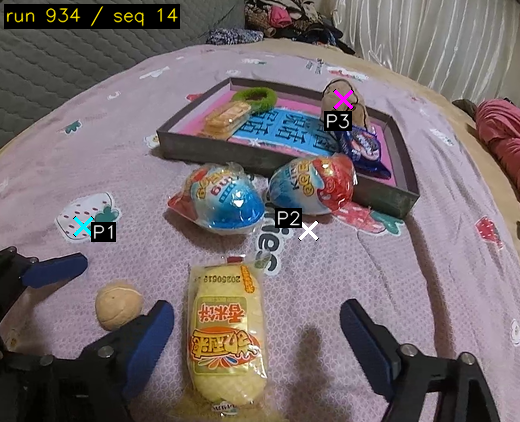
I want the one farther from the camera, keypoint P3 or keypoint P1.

keypoint P3

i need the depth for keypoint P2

around 19.4 cm

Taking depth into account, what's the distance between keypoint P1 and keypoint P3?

around 35.0 cm

